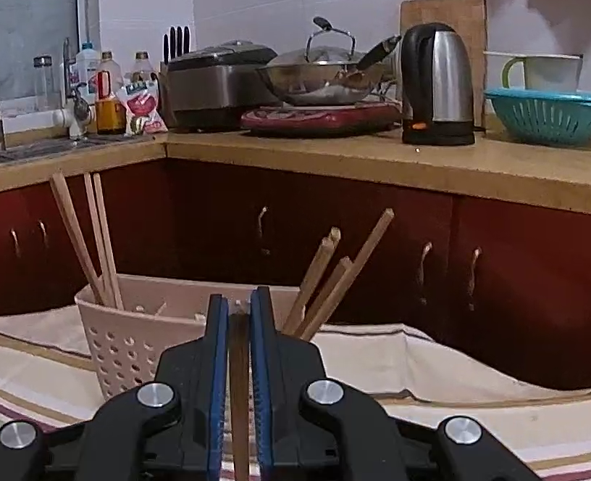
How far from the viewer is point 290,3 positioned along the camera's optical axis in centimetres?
133.7

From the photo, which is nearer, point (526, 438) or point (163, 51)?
point (526, 438)

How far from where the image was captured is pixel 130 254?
1.020 meters

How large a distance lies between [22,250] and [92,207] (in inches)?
22.18

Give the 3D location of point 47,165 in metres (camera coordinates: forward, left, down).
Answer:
(0.803, 0.508, -0.147)

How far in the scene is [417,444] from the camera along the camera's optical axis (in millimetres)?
77

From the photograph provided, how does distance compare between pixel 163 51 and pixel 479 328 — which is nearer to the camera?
pixel 479 328

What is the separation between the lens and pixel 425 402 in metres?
0.414

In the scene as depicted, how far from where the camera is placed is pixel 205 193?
98.8 cm

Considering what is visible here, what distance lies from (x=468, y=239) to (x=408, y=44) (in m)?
0.354

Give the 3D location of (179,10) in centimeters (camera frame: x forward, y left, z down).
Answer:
(158.1, 45.1, -92.7)

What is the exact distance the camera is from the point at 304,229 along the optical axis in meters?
0.825

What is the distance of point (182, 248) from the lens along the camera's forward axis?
1.111 m

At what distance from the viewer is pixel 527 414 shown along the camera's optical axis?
14.91 inches

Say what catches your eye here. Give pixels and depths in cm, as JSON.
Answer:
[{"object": "pale perforated plastic basket", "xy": [132, 353], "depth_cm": 33.7}]

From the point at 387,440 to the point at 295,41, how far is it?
147.3cm

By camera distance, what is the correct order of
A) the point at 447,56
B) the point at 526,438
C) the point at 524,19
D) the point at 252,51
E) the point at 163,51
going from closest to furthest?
the point at 526,438
the point at 447,56
the point at 524,19
the point at 252,51
the point at 163,51

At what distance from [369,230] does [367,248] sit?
0.457 meters
